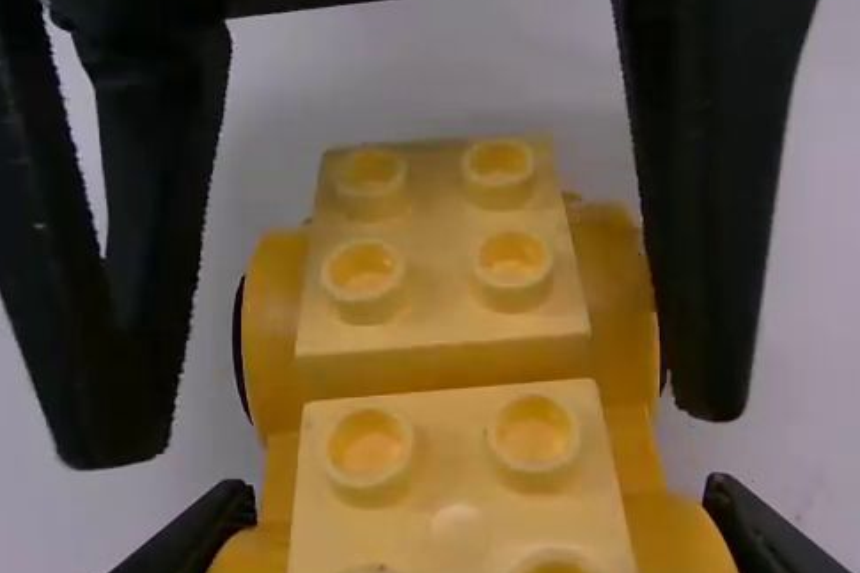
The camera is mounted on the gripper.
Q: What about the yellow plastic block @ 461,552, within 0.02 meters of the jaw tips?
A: No.
